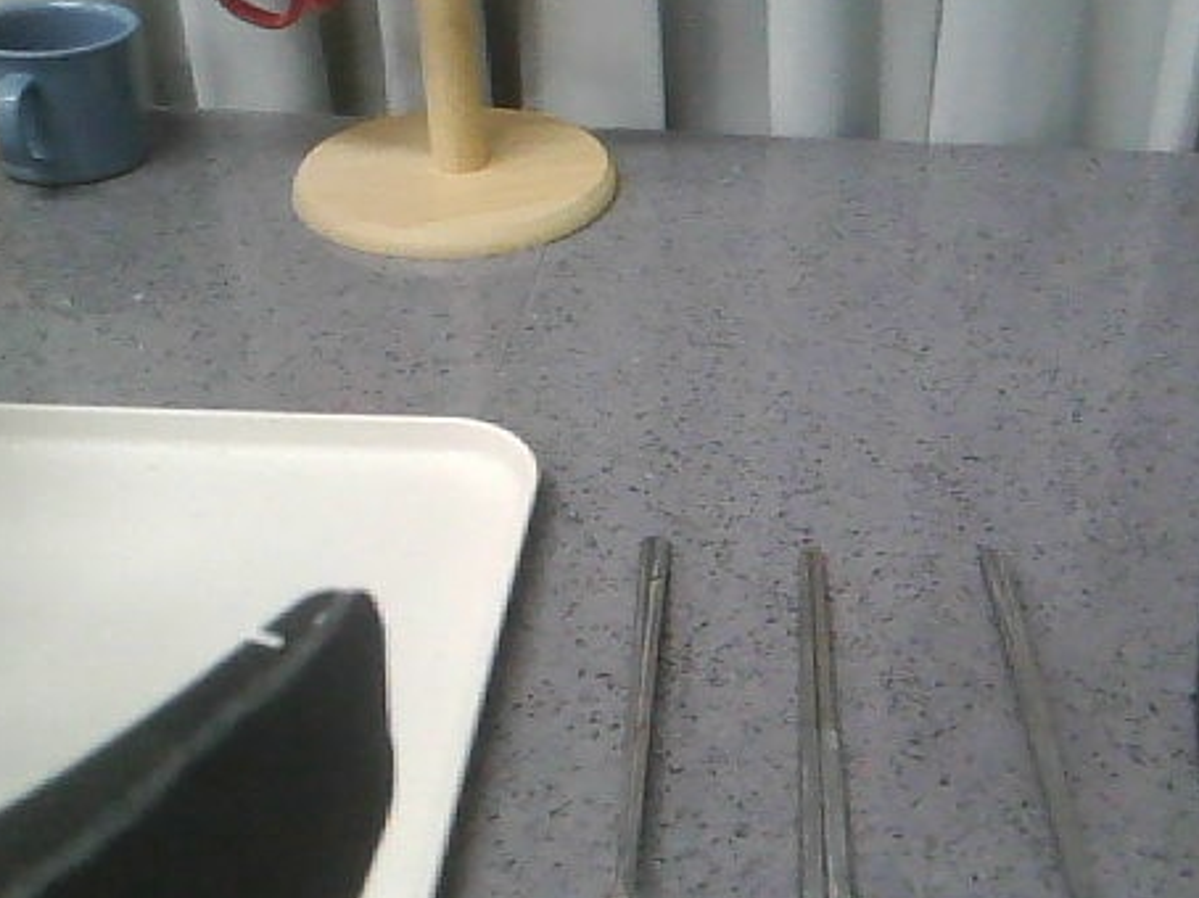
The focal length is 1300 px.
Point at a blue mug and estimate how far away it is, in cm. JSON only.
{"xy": [51, 59], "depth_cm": 57.5}
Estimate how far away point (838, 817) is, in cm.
32.5
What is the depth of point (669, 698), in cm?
35.8
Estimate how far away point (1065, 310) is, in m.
0.55
